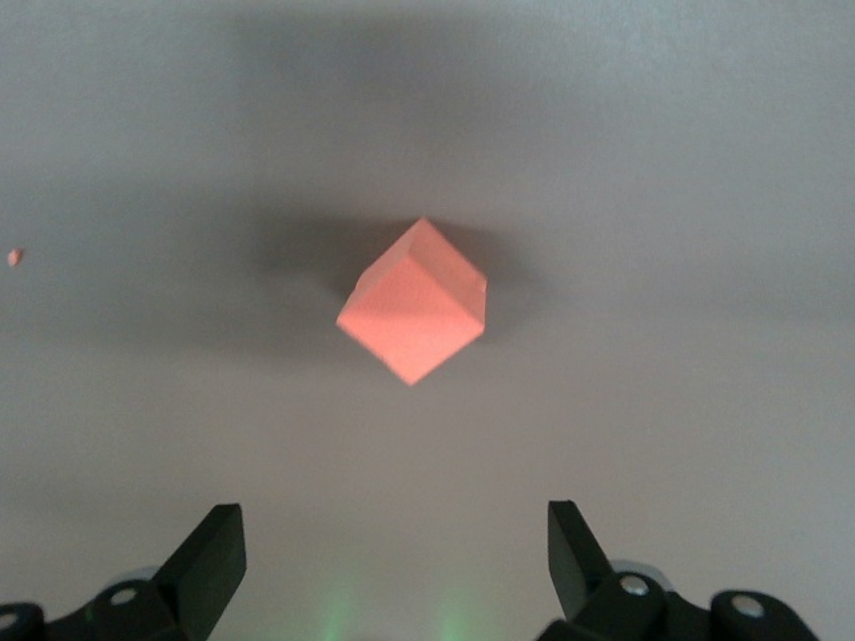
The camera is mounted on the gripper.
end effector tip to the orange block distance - 14 centimetres
